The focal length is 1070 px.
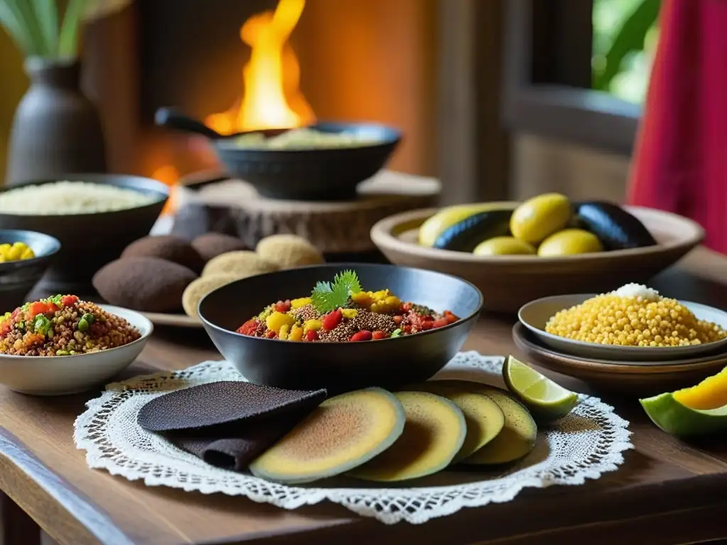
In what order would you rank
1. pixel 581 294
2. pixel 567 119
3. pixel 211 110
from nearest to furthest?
pixel 581 294, pixel 567 119, pixel 211 110

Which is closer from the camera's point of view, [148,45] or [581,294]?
[581,294]

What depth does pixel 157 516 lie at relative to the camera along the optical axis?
0.82 m

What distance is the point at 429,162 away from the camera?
381cm

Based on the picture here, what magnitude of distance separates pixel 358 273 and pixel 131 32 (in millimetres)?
2513

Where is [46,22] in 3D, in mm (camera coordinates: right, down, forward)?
(-645, -509, 2168)

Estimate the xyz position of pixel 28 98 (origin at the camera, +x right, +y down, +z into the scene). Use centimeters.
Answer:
(-64, -33, 204)

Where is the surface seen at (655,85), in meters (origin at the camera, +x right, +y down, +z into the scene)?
(0.64, -0.41, 2.34)

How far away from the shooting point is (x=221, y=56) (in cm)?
369

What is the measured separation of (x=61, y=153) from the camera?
79.0 inches

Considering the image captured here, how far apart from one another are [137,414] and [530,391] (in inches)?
14.6

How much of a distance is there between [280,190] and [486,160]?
182cm

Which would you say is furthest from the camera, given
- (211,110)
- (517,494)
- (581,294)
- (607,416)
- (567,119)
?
(211,110)

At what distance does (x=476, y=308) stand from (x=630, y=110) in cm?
199

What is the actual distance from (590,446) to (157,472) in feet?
1.23

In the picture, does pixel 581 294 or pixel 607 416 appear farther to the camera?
pixel 581 294

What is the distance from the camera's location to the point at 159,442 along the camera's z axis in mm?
943

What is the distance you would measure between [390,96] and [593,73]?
0.85 meters

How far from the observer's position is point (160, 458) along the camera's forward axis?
908 mm

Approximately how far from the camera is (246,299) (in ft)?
3.92

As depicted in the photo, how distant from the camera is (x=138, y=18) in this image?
351cm

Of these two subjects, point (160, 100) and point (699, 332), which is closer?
point (699, 332)

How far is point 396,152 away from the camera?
3809 mm
